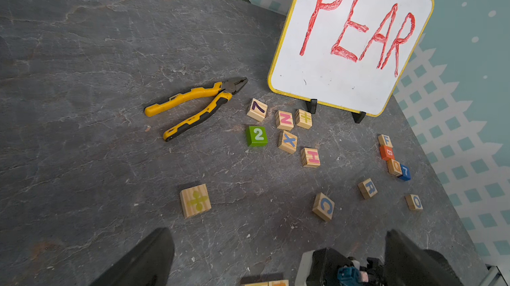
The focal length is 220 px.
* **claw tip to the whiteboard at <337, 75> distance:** 41.1cm.
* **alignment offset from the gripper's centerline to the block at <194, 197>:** Left by 9.9cm, then down by 11.7cm.
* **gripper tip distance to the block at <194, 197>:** 20.5cm.
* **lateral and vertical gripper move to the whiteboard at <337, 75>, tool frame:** Right by 12.7cm, then down by 5.1cm.
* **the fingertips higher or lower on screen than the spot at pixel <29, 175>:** Lower.
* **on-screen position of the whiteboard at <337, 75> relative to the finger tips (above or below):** Above.
